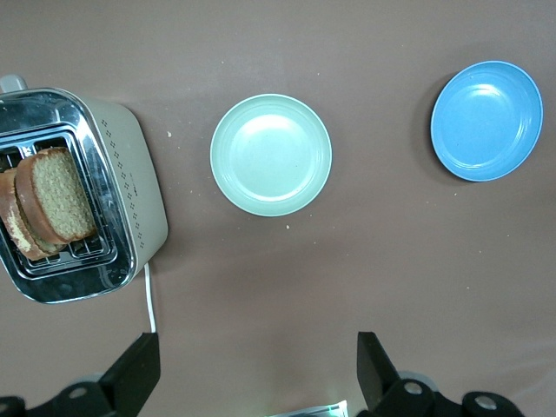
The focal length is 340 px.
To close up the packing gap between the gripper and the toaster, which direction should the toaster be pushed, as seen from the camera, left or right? Right.
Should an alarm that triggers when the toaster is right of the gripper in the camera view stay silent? Yes.
